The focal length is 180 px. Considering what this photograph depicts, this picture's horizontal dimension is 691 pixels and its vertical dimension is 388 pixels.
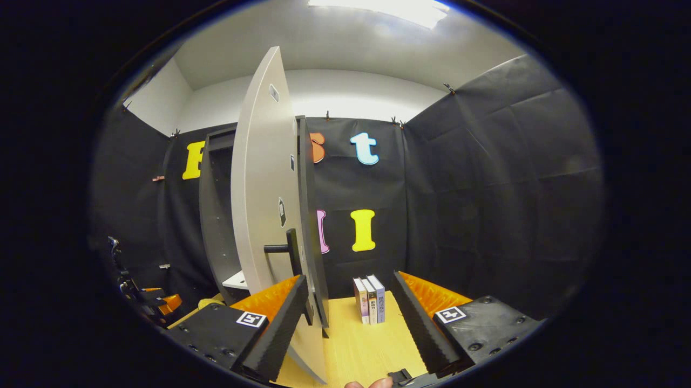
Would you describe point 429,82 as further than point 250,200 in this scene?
Yes

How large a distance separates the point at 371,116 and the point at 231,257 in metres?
1.544

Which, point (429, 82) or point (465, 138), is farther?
point (429, 82)

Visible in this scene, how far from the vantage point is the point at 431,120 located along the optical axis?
894 mm

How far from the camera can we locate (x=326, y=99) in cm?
132.0

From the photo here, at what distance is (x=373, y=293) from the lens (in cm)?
55.8

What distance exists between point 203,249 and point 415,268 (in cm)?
139.3

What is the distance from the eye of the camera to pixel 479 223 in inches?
24.43

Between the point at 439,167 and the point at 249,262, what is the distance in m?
1.020

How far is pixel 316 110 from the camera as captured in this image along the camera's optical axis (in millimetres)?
1260

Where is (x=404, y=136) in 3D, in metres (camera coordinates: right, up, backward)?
(0.461, 0.568, -1.253)

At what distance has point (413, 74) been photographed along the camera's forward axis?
164.8 cm

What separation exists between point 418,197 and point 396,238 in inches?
14.14

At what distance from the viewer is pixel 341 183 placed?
1.115m

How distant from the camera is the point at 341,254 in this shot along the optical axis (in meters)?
1.074

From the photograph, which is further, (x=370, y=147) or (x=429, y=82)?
(x=429, y=82)

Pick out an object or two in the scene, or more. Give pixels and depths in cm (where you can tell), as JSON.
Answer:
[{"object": "door", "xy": [265, 216], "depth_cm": 17.3}, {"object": "table", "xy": [356, 345]}]

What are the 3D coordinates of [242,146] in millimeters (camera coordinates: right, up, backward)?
(-92, 52, -127)
